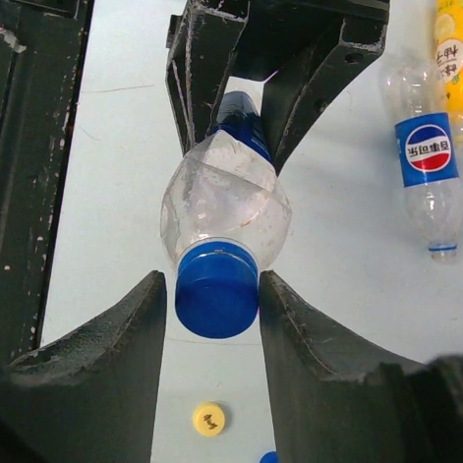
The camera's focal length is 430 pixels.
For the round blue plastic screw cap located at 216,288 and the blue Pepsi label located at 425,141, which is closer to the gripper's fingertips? The round blue plastic screw cap.
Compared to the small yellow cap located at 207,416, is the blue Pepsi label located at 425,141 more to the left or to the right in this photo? Right.
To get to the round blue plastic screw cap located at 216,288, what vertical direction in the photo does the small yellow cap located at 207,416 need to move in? Up.
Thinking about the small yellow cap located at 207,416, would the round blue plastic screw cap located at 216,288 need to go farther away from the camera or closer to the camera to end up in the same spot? Farther.
